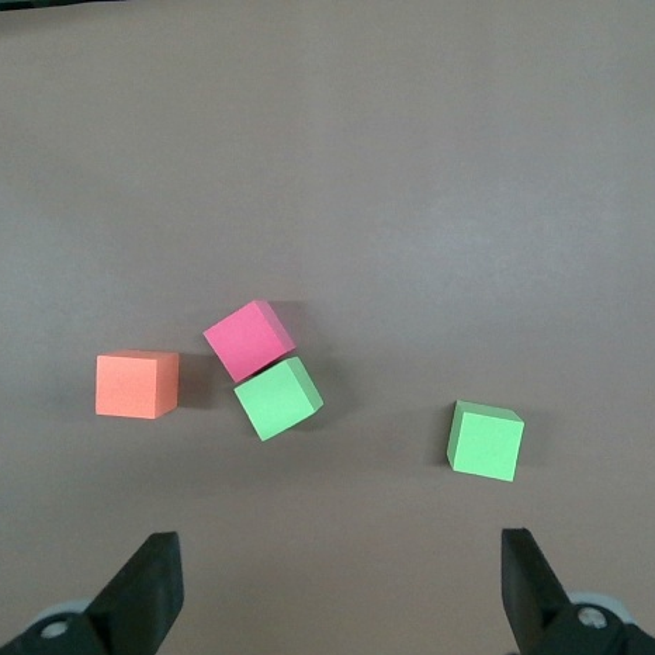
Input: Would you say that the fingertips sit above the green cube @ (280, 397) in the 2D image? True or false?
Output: false
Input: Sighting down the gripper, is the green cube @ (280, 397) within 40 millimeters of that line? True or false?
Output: false
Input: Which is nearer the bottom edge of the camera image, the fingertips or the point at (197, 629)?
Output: the point at (197, 629)
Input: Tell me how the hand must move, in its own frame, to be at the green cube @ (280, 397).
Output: left: 80 millimeters, then down: 37 millimeters, then forward: 358 millimeters
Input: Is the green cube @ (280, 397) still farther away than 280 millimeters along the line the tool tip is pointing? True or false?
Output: true
